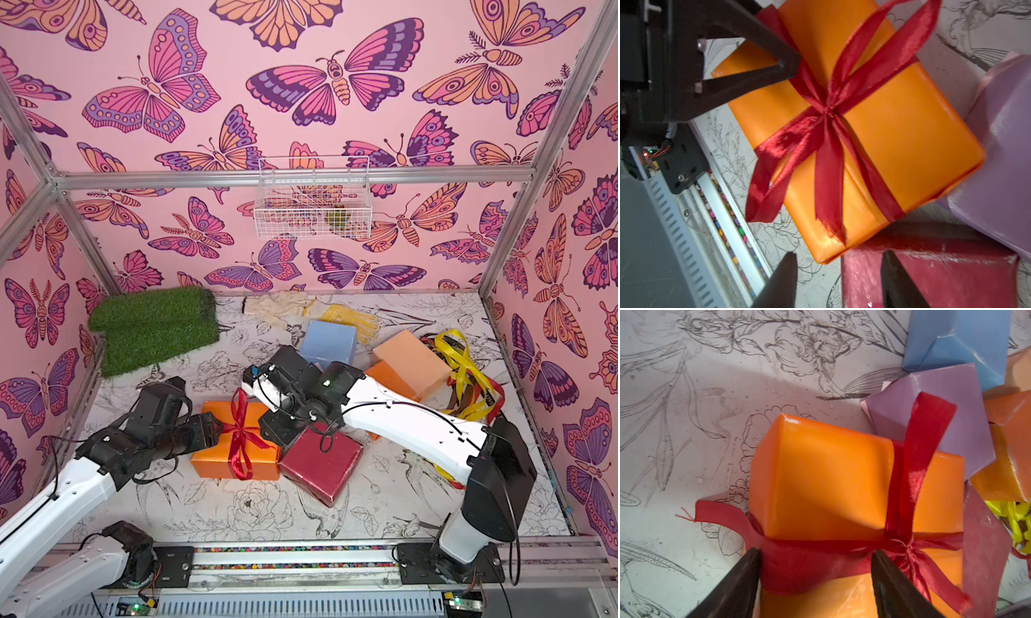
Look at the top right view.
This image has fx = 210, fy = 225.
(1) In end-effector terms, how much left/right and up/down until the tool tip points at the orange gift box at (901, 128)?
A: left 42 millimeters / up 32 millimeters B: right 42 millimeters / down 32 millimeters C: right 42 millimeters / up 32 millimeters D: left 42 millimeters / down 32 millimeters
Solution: C
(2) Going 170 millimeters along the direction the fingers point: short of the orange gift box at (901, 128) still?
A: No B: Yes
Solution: A
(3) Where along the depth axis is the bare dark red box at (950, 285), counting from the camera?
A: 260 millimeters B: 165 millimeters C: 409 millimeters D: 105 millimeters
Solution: B
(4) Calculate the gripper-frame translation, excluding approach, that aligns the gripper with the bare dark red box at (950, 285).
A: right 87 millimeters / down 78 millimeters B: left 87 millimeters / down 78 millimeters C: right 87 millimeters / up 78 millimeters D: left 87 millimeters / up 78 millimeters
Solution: A
